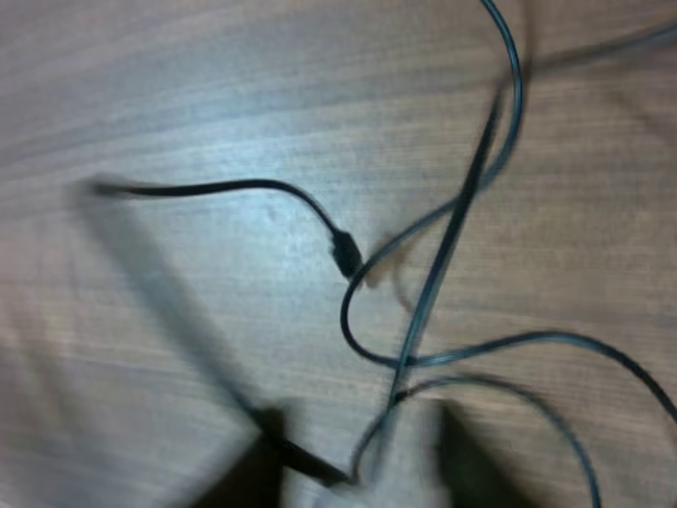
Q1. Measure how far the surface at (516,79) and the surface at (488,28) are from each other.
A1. 28mm

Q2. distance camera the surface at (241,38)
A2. 263mm

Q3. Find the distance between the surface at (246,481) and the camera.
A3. 64mm

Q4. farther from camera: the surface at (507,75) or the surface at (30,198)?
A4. The surface at (30,198)

